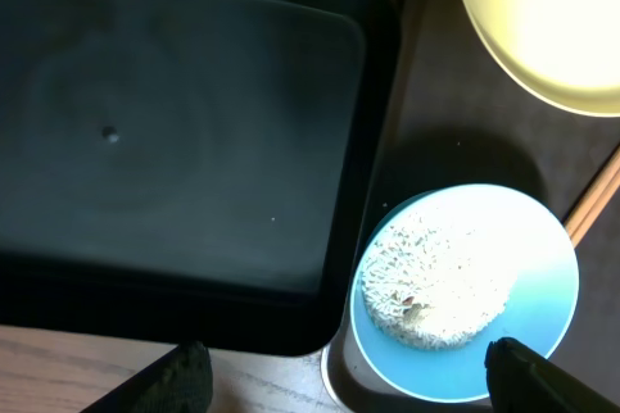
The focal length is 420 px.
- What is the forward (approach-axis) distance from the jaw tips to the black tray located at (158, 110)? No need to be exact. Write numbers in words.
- fifteen centimetres
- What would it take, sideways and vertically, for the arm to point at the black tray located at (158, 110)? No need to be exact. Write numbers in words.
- left by ten centimetres, then up by two centimetres
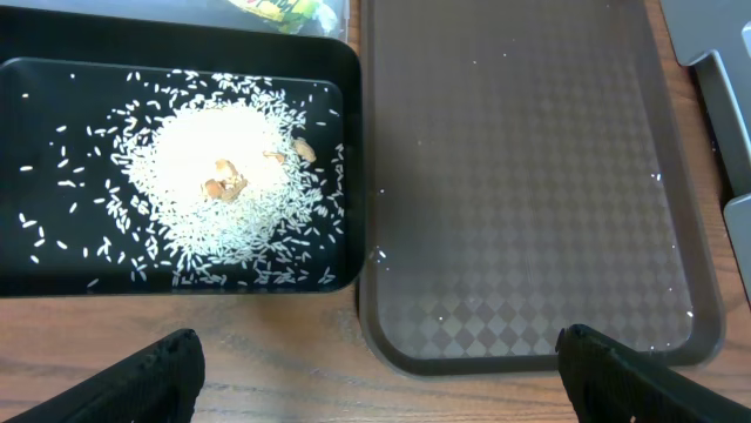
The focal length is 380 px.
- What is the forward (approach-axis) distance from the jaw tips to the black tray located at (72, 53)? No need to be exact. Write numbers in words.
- twenty-three centimetres
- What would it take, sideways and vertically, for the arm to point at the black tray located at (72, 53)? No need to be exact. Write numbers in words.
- left by twenty-three centimetres, then up by five centimetres
